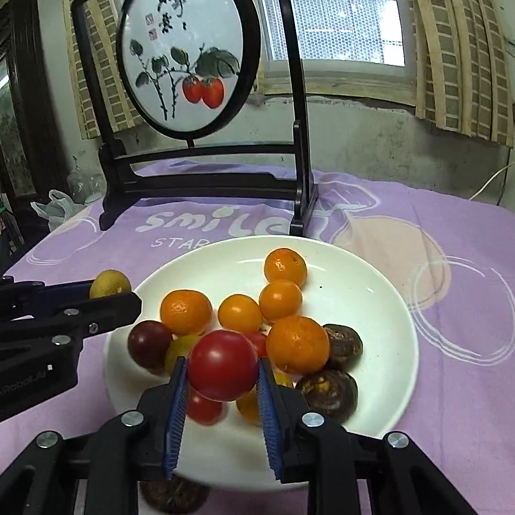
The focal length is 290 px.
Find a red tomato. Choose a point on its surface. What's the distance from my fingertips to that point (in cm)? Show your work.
Where the fingertips would meet: at (225, 371), depth ~ 12.9 cm
Red tomato: at (222, 362), depth ~ 10.3 cm
Ahead = object depth - fingertip depth = 10.3 - 12.9 = -2.6 cm
Right of the fingertips ~ -0.1 cm
Down from the fingertips ~ -1.1 cm
Distance = sqrt(ahead**2 + right**2 + down**2) = sqrt((-2.6)**2 + (-0.1)**2 + (-1.1)**2) = 2.8 cm
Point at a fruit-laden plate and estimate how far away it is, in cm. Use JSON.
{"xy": [344, 291], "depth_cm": 26.0}
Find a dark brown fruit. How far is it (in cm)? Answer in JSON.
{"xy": [331, 392], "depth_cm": 16.5}
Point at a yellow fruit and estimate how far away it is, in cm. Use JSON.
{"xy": [111, 283], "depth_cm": 15.0}
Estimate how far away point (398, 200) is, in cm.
36.2
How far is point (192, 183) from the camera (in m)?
0.439
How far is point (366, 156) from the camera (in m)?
0.804
